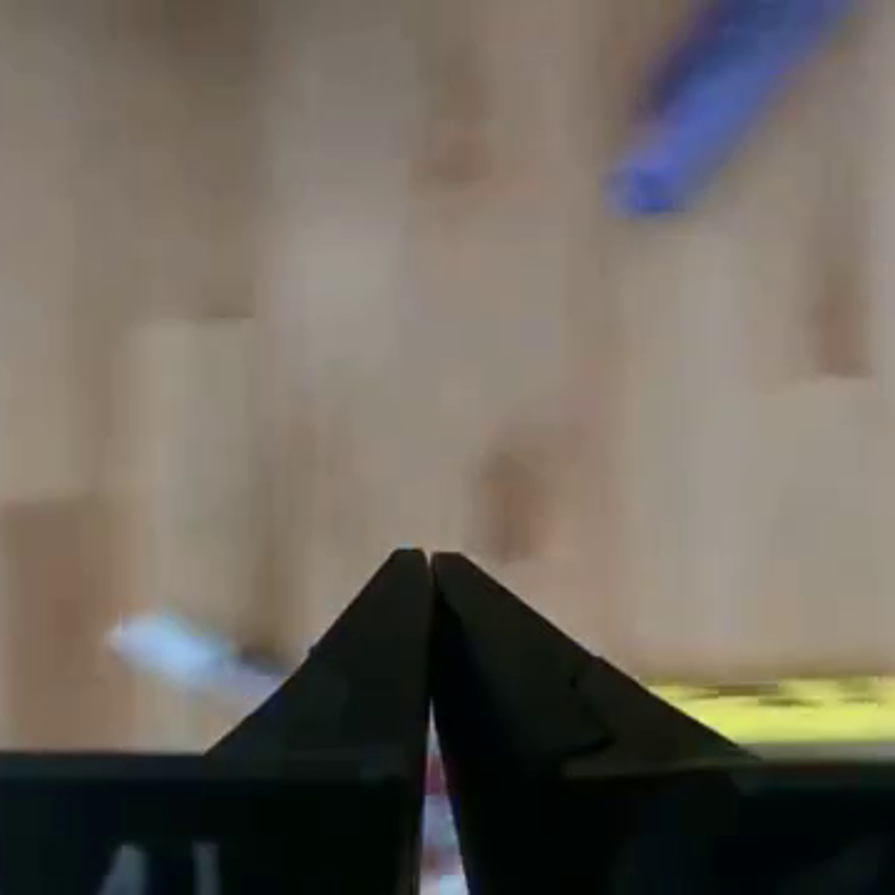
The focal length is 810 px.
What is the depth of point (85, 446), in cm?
23.1
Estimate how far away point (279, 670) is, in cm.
23.5
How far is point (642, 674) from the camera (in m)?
0.243
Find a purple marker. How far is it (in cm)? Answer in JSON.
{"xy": [754, 38], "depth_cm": 23.4}
